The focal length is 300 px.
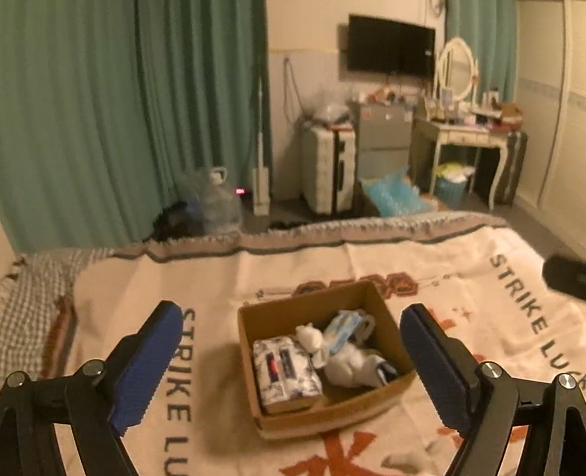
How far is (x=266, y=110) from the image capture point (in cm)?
203.8

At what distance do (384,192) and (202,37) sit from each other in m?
1.62

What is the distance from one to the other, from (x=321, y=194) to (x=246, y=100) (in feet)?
2.90

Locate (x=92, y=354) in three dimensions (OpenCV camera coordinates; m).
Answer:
(-0.338, 0.203, 0.407)

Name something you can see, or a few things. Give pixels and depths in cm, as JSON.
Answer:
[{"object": "patterned tissue pack", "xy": [284, 368], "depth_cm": 40.5}, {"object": "blue floral tissue pack", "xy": [343, 329], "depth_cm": 45.0}, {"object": "open cardboard box", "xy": [373, 405], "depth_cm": 35.0}]

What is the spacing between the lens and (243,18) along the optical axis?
66.39 inches

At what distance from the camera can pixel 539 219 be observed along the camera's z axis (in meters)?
2.01

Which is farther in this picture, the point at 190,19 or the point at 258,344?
the point at 190,19

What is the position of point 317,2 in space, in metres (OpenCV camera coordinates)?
(0.182, -1.632, 1.640)

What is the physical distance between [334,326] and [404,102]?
1932mm

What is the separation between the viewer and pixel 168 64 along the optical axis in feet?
5.76

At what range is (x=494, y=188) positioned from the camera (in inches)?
83.56

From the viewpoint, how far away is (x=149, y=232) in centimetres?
188.2

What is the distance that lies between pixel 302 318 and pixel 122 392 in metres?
0.43

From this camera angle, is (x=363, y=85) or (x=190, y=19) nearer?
(x=190, y=19)

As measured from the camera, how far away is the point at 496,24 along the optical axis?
1702 millimetres

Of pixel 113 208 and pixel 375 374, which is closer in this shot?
pixel 375 374

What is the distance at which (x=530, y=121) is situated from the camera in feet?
6.28
